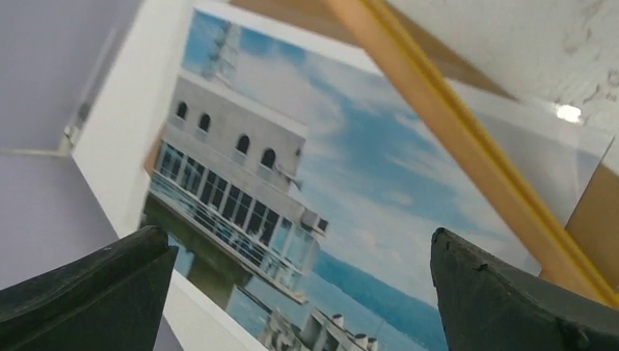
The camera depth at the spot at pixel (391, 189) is 35.3cm.
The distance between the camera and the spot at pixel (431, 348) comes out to 33.4cm.
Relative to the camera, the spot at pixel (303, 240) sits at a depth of 40.2cm.
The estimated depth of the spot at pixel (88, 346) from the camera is 9.5cm.
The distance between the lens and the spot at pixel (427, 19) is 33.8cm.
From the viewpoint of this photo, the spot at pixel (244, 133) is 44.2cm away.
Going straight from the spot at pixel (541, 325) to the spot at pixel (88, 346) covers 9.0cm.
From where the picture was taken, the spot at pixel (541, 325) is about 7.4cm away.
